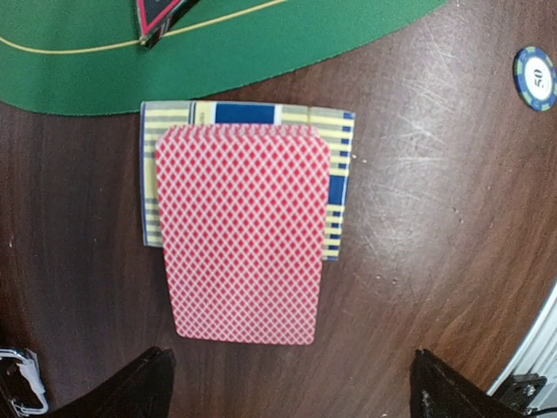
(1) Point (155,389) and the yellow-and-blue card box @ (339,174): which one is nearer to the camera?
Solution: Point (155,389)
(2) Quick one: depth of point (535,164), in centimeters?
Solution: 13.5 cm
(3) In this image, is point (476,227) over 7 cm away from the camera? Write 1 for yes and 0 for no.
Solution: 1
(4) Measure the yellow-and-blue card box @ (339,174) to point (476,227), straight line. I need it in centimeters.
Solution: 9.6 cm
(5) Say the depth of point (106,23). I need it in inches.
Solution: 4.3 in
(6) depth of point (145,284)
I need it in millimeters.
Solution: 155 mm
